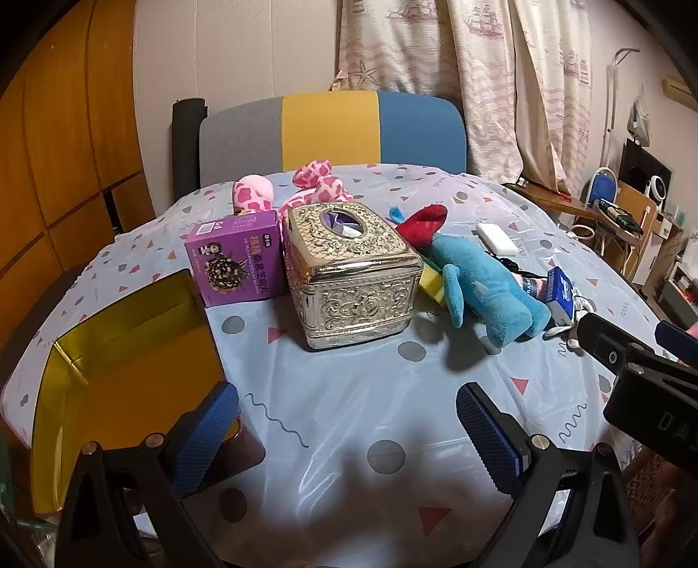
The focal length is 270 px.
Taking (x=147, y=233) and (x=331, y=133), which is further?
(x=331, y=133)

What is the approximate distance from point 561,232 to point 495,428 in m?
0.856

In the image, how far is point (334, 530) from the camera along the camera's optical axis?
0.475 feet

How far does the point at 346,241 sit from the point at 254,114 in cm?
99.8

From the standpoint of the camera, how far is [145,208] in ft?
3.684

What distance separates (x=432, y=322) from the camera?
12.51 inches

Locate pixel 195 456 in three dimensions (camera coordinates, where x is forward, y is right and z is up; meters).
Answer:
(0.068, -0.050, -0.050)

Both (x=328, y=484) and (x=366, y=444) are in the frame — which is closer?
(x=328, y=484)

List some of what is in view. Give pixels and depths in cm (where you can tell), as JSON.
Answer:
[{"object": "silver tissue box", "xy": [349, 271], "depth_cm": 23.1}, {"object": "blue plush toy", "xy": [484, 289], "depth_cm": 25.2}, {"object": "pink spotted plush", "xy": [314, 186]}, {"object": "purple carton", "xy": [238, 262], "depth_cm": 30.9}, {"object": "yellow-lined open box", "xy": [127, 363], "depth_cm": 26.1}]

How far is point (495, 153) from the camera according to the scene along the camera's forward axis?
2.971ft

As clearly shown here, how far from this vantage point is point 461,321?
0.843 feet

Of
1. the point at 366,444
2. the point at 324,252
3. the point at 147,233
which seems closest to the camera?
the point at 366,444

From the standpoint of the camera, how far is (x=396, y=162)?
93.1 cm

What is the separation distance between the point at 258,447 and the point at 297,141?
1029 mm

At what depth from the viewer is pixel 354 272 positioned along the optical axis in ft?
0.764

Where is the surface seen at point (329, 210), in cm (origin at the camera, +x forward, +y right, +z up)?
(31.5, -2.1, 11.7)

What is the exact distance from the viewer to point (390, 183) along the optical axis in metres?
0.734

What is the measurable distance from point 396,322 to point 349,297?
2.74 inches
